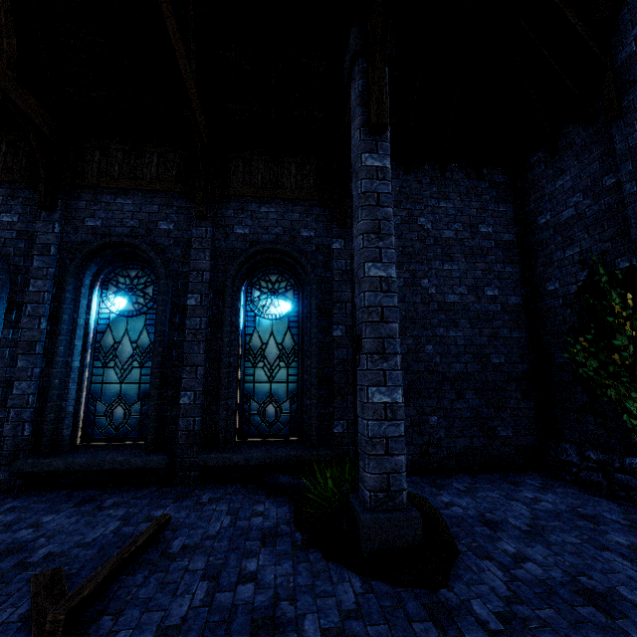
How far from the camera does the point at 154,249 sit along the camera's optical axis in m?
6.63

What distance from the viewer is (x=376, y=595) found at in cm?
298

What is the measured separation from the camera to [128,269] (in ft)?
22.6

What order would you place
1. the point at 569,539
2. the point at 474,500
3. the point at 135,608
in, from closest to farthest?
the point at 135,608
the point at 569,539
the point at 474,500

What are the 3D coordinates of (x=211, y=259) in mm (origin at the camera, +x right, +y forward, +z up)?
(-2254, 6711, 1248)

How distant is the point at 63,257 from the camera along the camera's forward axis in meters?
6.39

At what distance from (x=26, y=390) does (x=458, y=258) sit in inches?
362

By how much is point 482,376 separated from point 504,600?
470cm

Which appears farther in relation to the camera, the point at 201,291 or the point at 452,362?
the point at 452,362

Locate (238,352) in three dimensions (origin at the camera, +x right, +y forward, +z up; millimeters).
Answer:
(-1701, 6762, -729)

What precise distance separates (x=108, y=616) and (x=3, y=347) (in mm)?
5632

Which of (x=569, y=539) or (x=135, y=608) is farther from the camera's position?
(x=569, y=539)

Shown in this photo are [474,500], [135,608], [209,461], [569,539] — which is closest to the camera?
[135,608]

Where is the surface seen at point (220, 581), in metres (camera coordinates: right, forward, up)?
(-0.98, 3.18, -2.63)

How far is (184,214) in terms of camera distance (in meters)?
6.84

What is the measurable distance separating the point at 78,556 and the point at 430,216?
839 centimetres

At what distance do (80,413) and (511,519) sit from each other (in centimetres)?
767

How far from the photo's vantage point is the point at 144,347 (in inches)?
262

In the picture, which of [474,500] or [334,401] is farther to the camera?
[334,401]

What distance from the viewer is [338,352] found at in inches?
262

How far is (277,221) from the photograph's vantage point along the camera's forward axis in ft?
23.1

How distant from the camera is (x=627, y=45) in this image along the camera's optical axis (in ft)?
17.0

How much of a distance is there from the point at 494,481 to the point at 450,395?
1.73 metres
